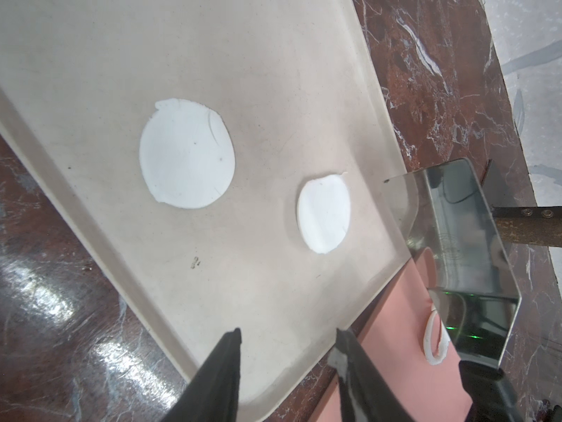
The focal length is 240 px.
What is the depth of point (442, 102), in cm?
31.4
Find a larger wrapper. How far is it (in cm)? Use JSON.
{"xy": [187, 153], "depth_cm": 16.0}
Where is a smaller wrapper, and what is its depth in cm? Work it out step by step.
Location: (324, 213)
Opposite edges: (323, 177), (323, 253)
Span in pixels = 253 − 177 = 76 px
Real span ≈ 6.7 cm
Distance = focal length × real span ÷ span in pixels = 240 × 6.7 ÷ 76 = 21.2 cm
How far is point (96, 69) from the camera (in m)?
0.139
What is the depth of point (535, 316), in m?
0.487
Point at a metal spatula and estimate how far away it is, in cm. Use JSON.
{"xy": [463, 238], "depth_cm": 16.9}
